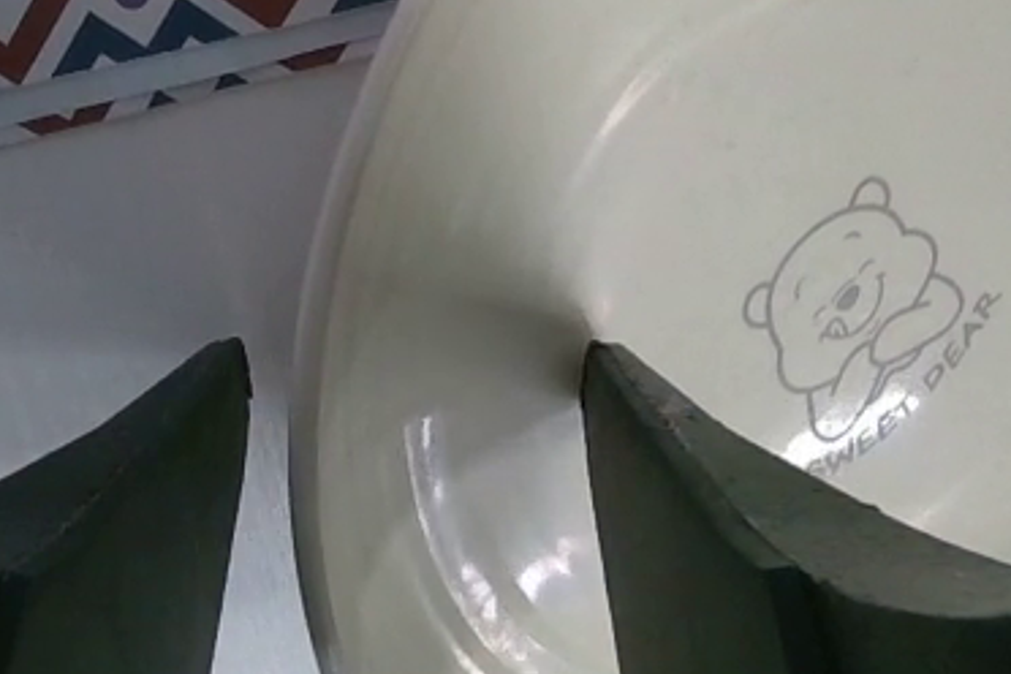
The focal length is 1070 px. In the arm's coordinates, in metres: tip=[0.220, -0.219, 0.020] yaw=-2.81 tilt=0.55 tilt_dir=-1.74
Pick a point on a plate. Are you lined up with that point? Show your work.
Plate: pixel (827, 118)
Where the gripper would land: (413, 364)
Error right in the picture: about 0.065 m
Error up in the picture: about 0.029 m
Picture right, in the arm's axes = (cos(yaw), sin(yaw)) = (cos(-2.81), sin(-2.81)) = (-0.946, -0.326)
Picture up, in the arm's axes = (-sin(yaw), cos(yaw)) = (0.326, -0.946)
Move = error right * picture right + error up * picture up = 0.065 * (-0.946, -0.326) + 0.029 * (0.326, -0.946) = (-0.052, -0.049) m
Goal = tip + move = (0.220, -0.219) + (-0.052, -0.049) = (0.168, -0.268) m
Length of the move = sqrt((-0.052)^2 + (-0.049)^2) = 0.071 m
Lined up (within 0.02 m)? 0.071 >= 0.02, so no
